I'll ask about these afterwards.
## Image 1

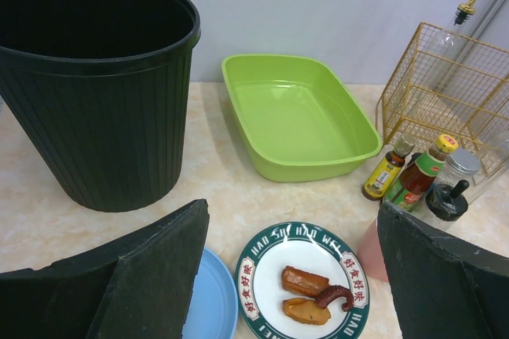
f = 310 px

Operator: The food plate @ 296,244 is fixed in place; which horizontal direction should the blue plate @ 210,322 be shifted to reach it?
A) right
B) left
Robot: A) right
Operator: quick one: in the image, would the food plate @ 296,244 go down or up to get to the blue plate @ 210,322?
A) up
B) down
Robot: B) down
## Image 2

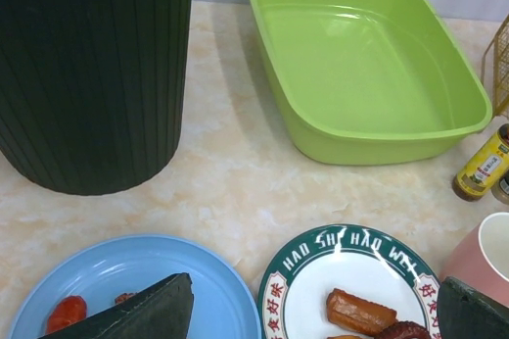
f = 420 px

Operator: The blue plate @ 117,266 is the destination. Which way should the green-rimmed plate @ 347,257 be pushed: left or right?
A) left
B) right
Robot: A) left
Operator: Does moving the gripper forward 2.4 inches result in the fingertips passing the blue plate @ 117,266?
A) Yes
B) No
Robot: B) No
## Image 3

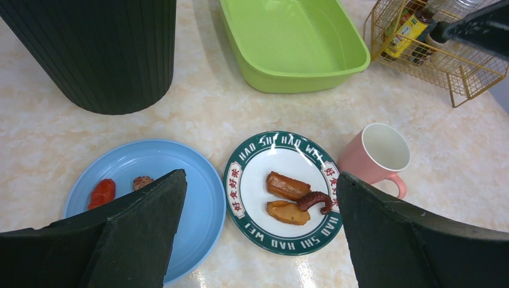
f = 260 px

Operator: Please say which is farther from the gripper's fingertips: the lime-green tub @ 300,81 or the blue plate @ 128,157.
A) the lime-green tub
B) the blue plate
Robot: A) the lime-green tub
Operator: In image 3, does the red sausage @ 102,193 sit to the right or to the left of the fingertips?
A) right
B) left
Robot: B) left
